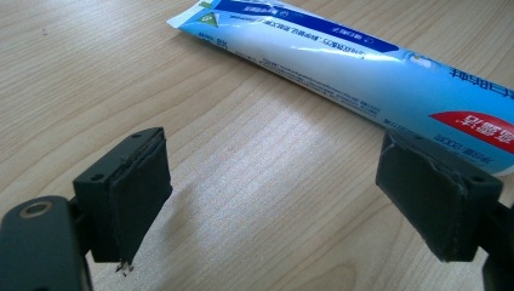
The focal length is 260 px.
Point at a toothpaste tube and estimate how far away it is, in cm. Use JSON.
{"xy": [415, 93], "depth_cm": 11.5}
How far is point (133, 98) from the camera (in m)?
0.143
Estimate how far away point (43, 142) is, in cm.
12.8
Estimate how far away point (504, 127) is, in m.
0.105
